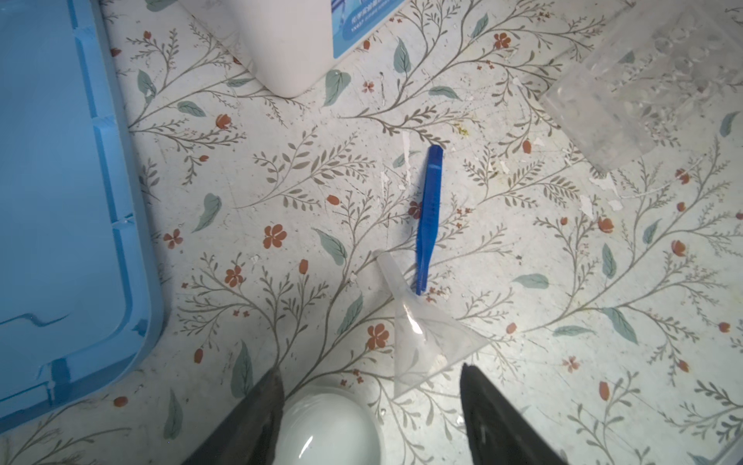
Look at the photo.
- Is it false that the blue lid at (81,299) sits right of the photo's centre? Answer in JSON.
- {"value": "yes"}
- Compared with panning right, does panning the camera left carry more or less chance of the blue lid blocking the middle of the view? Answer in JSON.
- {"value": "more"}
